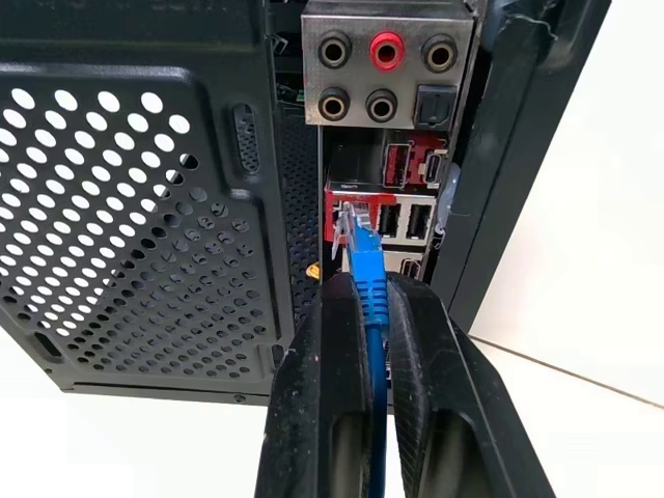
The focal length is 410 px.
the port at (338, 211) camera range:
13 centimetres
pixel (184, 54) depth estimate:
9 centimetres
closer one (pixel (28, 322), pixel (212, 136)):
pixel (212, 136)
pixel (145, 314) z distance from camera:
16 centimetres
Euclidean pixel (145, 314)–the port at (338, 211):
9 centimetres
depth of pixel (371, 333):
9 centimetres
